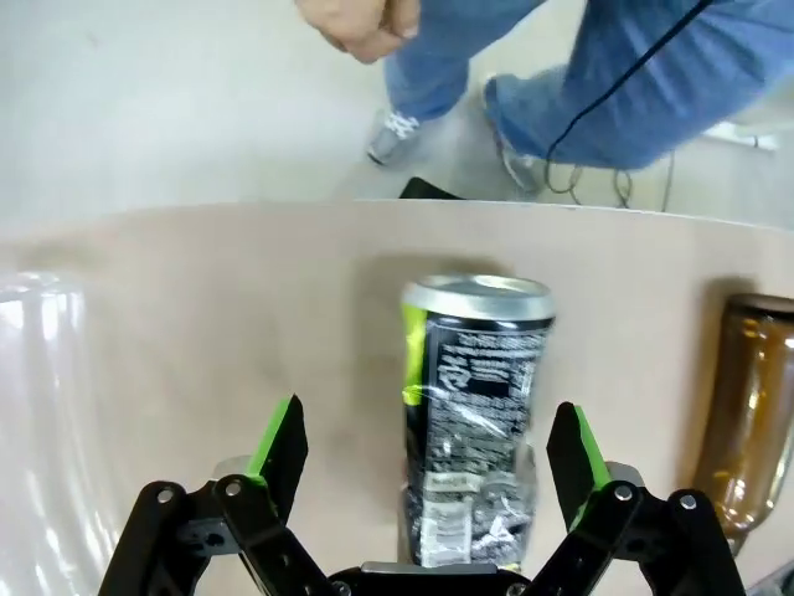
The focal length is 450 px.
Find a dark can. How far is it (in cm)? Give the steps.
Pixel: (479, 410)
Endpoints: (404, 420), (528, 421)
Size in pixels = sqrt((528 - 404)^2 + (421 - 420)^2) = 124 px
True size: about 3.8 cm
Distance from the camera = focal length * true size / size in pixels = 450 * 3.8 / 124 = 13.8 cm
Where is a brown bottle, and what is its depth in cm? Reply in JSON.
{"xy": [743, 410], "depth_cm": 16.1}
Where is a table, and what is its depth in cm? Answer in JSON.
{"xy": [185, 311], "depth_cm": 15.9}
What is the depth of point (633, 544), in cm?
8.4
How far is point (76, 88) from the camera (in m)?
0.74
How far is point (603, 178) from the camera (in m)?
0.90
